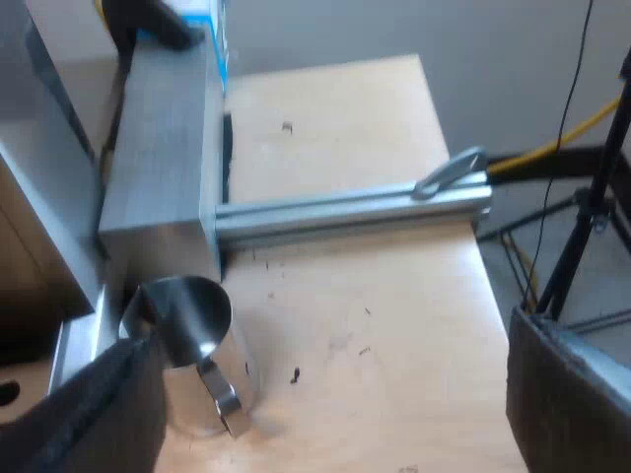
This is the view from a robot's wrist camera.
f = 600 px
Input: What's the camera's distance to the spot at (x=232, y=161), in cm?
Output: 61.7 centimetres
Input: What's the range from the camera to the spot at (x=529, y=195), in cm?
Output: 150.3 centimetres
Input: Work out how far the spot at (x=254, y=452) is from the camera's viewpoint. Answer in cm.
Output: 40.5 centimetres
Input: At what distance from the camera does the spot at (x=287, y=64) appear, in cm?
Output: 112.2 centimetres
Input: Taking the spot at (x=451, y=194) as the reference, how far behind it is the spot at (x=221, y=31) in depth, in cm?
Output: 17.5 centimetres
